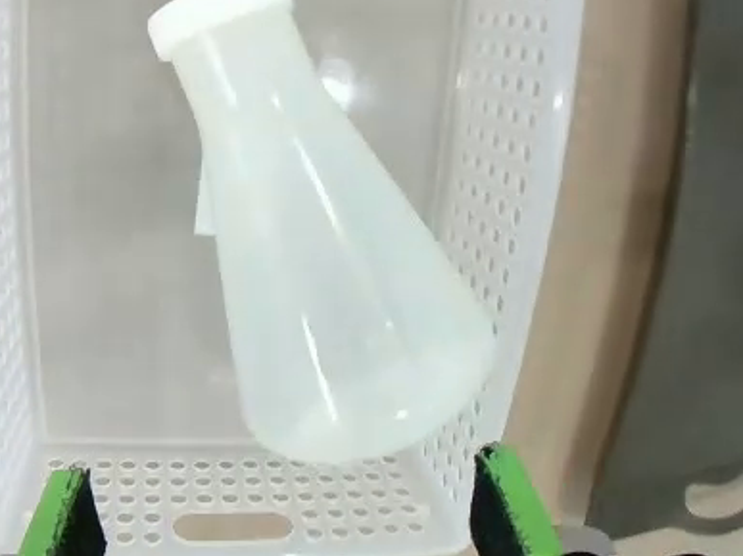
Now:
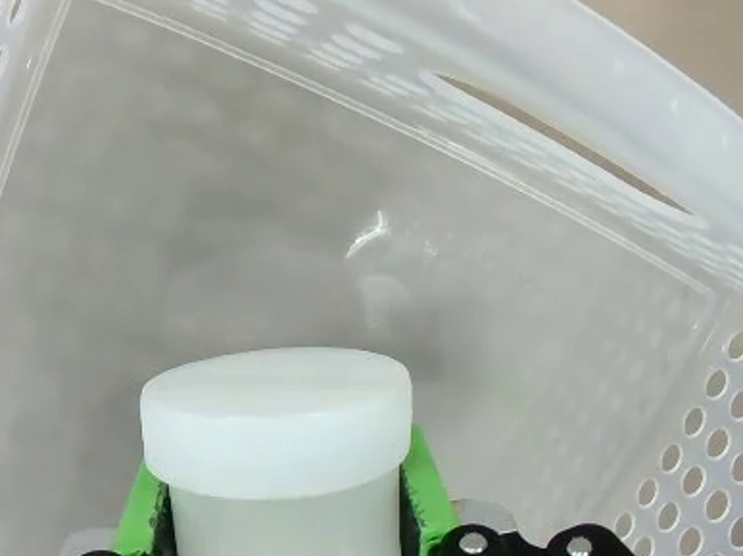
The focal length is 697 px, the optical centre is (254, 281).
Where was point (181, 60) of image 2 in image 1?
out of view
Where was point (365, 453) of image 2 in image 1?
[245, 14]
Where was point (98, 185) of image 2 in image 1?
out of view
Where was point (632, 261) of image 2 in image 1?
out of view
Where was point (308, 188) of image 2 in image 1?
out of view
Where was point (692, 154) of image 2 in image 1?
out of view
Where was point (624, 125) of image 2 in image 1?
out of view
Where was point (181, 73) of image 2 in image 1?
out of view
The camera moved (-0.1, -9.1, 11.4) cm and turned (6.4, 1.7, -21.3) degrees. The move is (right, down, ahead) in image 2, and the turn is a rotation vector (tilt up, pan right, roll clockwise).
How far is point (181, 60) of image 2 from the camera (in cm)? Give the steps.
In image 1: out of view, so can't triangulate
Estimated depth ≈ 14.4 cm
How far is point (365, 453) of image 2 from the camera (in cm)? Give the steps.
In image 1: (245, 14)
Lens distortion: too large to triangulate
Estimated depth ≈ 11.7 cm
